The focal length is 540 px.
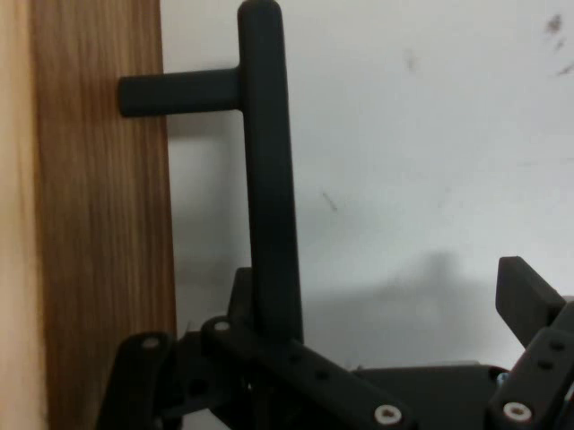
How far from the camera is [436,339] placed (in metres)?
0.226

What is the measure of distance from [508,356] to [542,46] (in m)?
0.130

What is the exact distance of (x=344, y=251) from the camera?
9.16 inches

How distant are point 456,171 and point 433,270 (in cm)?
4.3

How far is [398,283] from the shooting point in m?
0.229

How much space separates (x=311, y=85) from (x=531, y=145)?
96mm

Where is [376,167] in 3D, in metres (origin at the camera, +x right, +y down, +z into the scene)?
(0.038, -0.020, 0.233)

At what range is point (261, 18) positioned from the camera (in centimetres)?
15.5

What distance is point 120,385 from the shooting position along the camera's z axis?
11.1 centimetres

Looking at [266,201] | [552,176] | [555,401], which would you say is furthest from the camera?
[552,176]

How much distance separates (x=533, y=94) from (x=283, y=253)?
14.3cm

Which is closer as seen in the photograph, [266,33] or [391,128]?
[266,33]

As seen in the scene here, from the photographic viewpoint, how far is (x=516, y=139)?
22.8cm

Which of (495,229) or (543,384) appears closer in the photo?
(543,384)

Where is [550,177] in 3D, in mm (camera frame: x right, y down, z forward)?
(108, -15, 225)

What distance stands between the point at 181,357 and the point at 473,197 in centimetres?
14.7

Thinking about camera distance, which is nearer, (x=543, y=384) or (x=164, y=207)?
(x=543, y=384)

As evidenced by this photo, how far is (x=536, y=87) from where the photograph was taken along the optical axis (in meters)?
0.229

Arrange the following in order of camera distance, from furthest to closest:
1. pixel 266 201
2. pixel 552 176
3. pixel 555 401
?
pixel 552 176 > pixel 266 201 > pixel 555 401

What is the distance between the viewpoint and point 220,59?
24.4cm

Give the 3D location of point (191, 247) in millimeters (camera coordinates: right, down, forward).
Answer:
(-42, 15, 238)

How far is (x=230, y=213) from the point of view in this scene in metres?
0.238

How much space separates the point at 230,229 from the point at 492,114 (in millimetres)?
122
